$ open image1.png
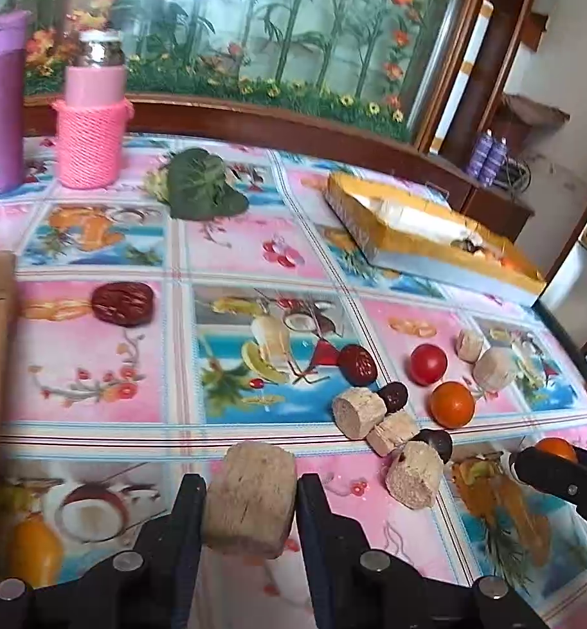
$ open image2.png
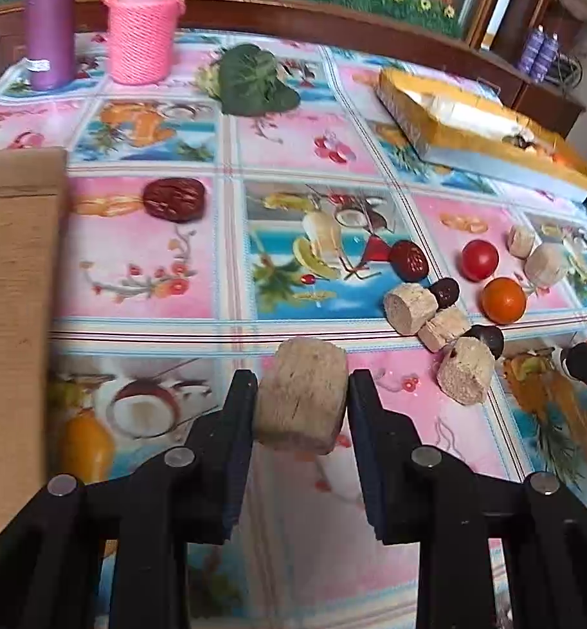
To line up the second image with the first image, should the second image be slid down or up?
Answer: down
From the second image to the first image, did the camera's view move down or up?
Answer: up
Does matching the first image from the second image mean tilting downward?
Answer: no
